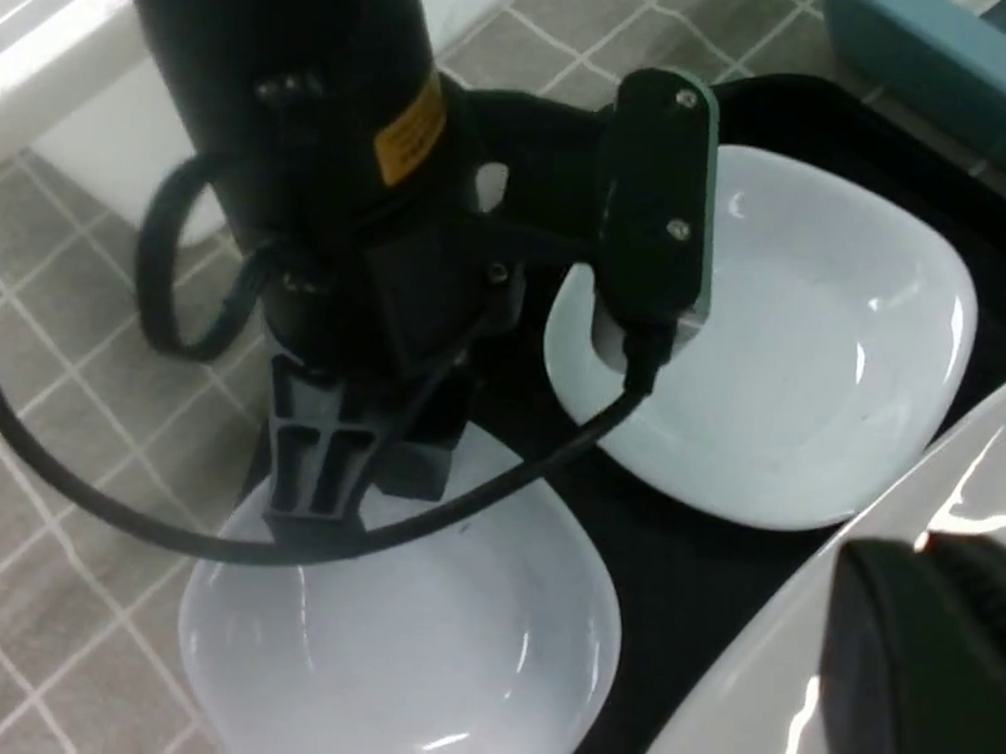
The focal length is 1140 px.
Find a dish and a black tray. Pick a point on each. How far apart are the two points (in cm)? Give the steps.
Dish: pixel (788, 419), depth: about 37.4 cm
Black tray: pixel (699, 570), depth: about 36.7 cm
Offset across the image: about 5.7 cm
Depth offset = 37.4 - 36.7 = 0.7 cm
Straight-line distance = sqrt(offset across the image^2 + depth offset^2) = sqrt(5.7^2 + 0.7^2) = 5.7 cm
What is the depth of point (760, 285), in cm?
39.3
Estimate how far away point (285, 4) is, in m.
0.217
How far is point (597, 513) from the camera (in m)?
0.380
